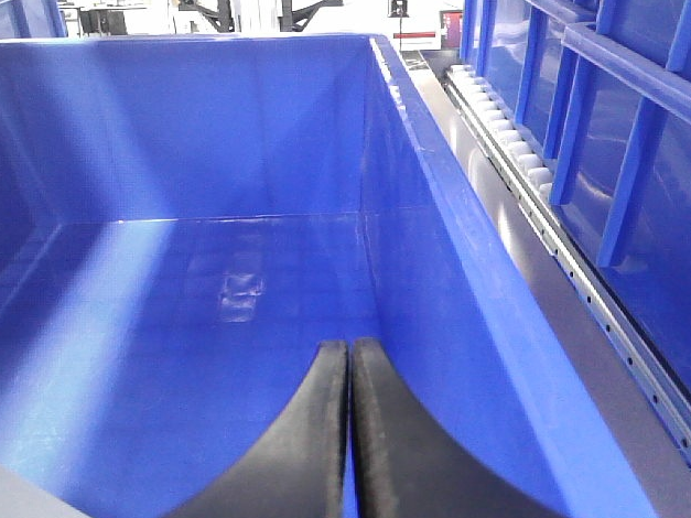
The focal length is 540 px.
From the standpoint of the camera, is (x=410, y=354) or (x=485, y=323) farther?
(x=410, y=354)

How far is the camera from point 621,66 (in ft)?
1.33

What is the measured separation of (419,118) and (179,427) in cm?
23.6

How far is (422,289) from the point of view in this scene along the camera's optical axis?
0.867 ft

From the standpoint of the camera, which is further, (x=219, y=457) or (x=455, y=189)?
(x=219, y=457)

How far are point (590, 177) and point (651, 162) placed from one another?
0.10 metres

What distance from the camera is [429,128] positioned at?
0.30m

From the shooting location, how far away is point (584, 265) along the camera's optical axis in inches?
18.89

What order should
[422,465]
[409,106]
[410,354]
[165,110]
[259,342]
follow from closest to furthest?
1. [422,465]
2. [410,354]
3. [409,106]
4. [259,342]
5. [165,110]

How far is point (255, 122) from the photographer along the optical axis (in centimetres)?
49.3

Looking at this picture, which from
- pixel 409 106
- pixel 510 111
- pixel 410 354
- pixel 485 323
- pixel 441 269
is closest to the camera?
pixel 485 323

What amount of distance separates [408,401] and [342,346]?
0.096ft

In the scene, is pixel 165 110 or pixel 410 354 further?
pixel 165 110

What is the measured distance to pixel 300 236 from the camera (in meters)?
0.52

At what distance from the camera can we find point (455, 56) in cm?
97.8

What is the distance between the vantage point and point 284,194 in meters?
0.54

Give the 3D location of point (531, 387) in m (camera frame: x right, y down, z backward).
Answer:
(0.050, 0.034, -0.148)

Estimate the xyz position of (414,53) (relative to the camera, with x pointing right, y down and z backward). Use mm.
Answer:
(119, -353, -931)

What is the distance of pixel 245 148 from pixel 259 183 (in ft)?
0.12

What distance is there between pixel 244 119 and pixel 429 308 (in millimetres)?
310

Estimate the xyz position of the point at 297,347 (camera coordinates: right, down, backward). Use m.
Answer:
(-0.035, 0.064, -0.397)

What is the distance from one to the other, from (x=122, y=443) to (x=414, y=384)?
17.9cm

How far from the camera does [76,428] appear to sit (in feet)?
1.11
